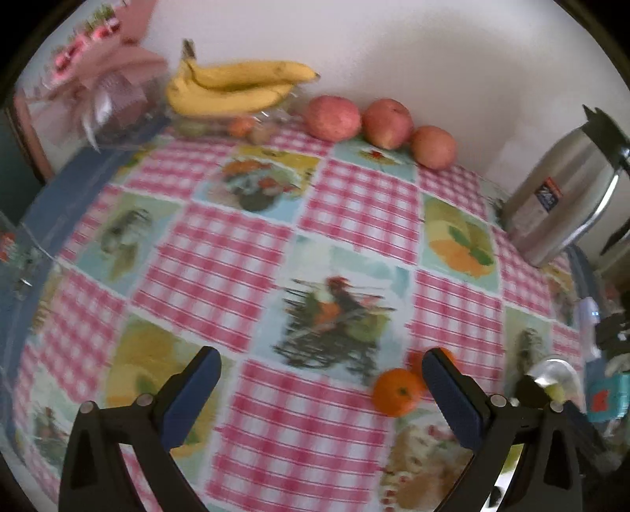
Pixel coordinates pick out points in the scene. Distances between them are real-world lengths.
The vector from the spot at (320, 409) to the spot at (333, 90) has a length of 41.8 centimeters.
The spot at (320, 409) appears at a camera distance of 16.1 centimeters.
Measured from the camera, the spot at (381, 99) is 27.3 centimeters away.
The vector from the spot at (509, 172) to the spot at (275, 252) has a length of 43.9 centimeters.
Of the spot at (275, 252) and the spot at (509, 172), the one in front from the camera's view is the spot at (275, 252).
